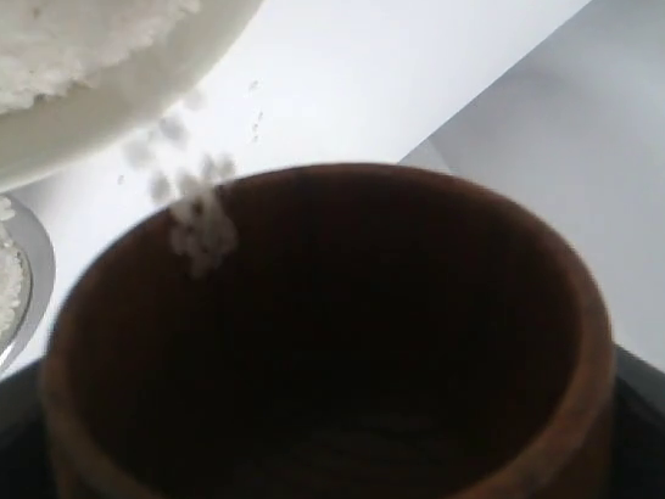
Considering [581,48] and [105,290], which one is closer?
[105,290]

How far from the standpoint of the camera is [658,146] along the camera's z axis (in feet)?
1.708

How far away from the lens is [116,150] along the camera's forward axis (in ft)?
0.789

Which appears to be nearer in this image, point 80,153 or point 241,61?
point 80,153

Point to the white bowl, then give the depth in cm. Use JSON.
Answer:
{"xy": [88, 88], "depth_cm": 14.3}

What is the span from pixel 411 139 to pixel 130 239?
15.30 inches

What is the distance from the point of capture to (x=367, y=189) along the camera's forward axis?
0.109 m

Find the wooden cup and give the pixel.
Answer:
(331, 355)

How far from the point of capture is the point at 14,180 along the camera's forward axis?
5.48 inches

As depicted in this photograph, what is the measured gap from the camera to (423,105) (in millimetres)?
422

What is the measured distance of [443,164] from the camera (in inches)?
21.63

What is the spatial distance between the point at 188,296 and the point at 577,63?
54.4 centimetres

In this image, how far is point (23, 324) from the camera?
0.238 m

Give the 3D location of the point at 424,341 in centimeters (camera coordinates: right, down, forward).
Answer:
(1.8, 1.8, 11.6)

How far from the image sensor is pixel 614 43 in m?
0.545

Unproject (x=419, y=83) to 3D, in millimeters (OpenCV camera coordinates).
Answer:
(57, -108, 385)

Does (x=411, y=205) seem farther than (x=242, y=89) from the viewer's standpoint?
No

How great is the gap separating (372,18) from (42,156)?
0.622 feet

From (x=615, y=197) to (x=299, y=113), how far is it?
0.336 m
